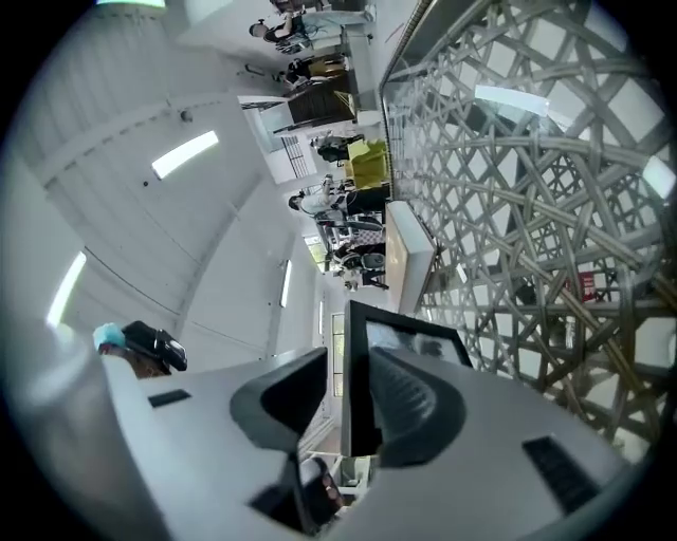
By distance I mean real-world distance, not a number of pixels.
Euclidean pixel (456, 151)–pixel (382, 151): 2.19 m
nearer to lens (pixel (388, 135) / pixel (243, 161)): pixel (388, 135)
pixel (243, 161) to pixel (273, 340) dist: 3.75 m
pixel (218, 231) → pixel (388, 135) length: 2.71 m
which farther pixel (218, 231) vs pixel (273, 340): pixel (273, 340)
